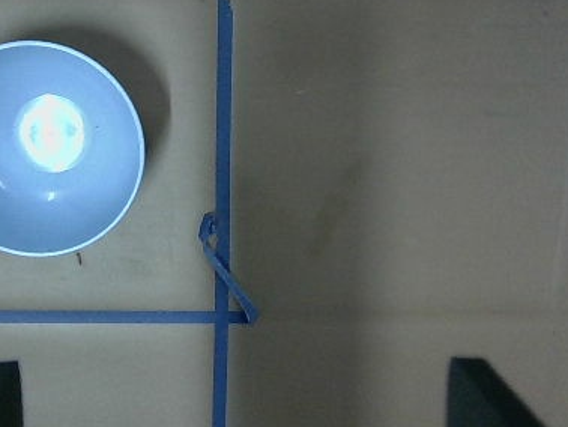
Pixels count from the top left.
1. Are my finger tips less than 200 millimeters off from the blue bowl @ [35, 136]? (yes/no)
no
